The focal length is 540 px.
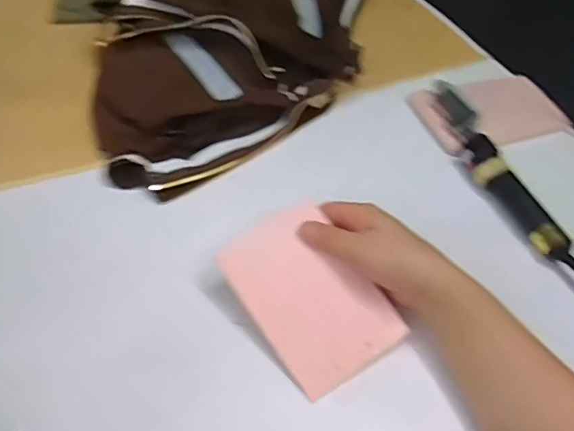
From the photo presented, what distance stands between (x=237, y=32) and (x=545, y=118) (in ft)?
1.296

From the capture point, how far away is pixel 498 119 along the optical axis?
2.113ft

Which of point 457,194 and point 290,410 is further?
point 457,194

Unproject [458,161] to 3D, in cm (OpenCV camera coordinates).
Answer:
(19.5, -6.1, 60.8)

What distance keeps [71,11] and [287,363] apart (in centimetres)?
61.8

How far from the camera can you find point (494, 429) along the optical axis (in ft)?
1.336

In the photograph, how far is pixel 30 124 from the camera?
821 mm

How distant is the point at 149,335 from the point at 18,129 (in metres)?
0.494

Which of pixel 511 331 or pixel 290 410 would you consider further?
pixel 290 410

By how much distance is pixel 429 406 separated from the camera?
0.452 m

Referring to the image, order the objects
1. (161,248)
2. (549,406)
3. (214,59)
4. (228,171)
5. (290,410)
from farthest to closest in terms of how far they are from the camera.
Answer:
(214,59)
(228,171)
(161,248)
(290,410)
(549,406)

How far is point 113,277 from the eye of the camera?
1.637 feet

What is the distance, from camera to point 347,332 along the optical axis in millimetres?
461

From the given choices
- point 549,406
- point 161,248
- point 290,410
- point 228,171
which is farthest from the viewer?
point 228,171

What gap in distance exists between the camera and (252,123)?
62.0cm

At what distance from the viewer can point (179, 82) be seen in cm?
63.0

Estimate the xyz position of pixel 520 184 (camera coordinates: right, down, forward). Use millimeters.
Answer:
(247, -33, 564)

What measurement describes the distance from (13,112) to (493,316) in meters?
0.721

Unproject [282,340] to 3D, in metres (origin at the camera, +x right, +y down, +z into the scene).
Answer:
(-0.003, 0.104, 0.456)

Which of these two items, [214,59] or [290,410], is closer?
[290,410]

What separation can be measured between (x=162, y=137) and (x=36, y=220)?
152 millimetres

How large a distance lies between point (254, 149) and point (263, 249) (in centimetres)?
16.6

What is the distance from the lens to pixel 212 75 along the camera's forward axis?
65.2cm
